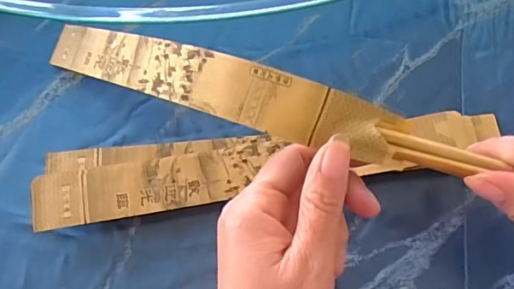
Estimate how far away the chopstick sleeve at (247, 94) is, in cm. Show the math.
Edges: (60, 32), (382, 137)
True size ≈ 18.6 cm
Apparent size = √((382 − 60)² + (137 − 32)²) = 339 px
Focal length ≈ 480 px
Distance = focal length × true size ÷ apparent size = 480 × 18.6 ÷ 339 = 26.3 cm
